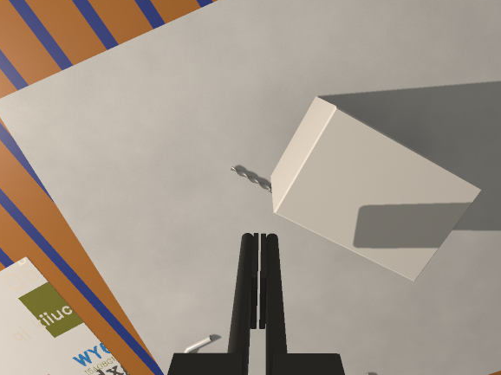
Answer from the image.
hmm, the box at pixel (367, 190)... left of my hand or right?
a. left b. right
b
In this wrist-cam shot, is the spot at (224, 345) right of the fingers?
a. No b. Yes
a
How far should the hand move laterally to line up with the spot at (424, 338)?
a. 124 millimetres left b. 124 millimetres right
b
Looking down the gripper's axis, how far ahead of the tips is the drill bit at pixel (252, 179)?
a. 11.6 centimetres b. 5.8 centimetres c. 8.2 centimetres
c
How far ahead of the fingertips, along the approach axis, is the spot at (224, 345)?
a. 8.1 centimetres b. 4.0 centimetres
a
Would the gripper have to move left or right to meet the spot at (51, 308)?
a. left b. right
a
